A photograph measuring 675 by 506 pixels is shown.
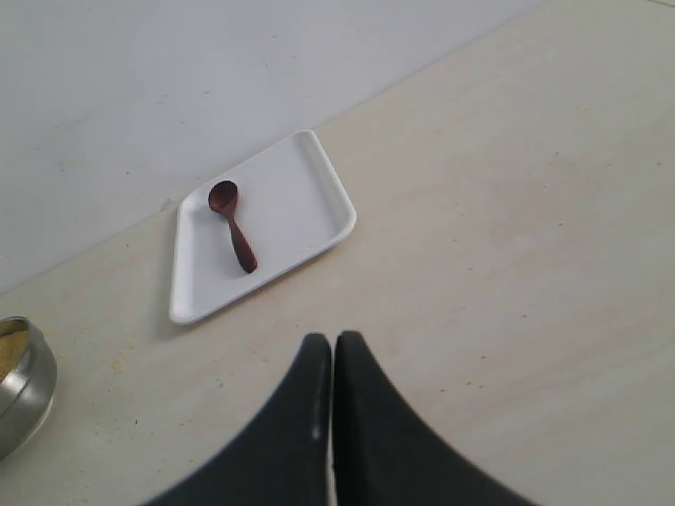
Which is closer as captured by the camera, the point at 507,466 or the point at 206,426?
the point at 507,466

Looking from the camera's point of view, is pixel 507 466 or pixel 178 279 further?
pixel 178 279

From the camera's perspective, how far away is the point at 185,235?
1.967 feet

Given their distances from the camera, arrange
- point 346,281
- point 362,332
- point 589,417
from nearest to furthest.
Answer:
point 589,417
point 362,332
point 346,281

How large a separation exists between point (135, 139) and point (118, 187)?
7.2 cm

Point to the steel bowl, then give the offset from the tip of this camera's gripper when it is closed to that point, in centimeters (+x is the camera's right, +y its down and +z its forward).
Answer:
(16, 381), offset (-25.7, 8.9, 30.3)

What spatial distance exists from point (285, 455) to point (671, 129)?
0.416 meters

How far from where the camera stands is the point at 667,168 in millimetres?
357

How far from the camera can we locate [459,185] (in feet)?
1.471

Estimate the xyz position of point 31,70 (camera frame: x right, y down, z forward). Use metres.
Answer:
(-0.334, -0.177, 0.577)

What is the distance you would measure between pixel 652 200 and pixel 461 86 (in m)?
0.281

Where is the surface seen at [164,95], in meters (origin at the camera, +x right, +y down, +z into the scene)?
(-0.202, -0.160, 0.618)

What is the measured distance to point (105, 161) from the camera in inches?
25.66

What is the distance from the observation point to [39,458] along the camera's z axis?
1.414 feet

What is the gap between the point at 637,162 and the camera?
374 mm

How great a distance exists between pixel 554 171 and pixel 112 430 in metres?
0.403

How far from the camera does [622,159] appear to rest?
382mm

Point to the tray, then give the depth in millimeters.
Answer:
(307, 190), 561 millimeters

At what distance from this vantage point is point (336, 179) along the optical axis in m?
0.529
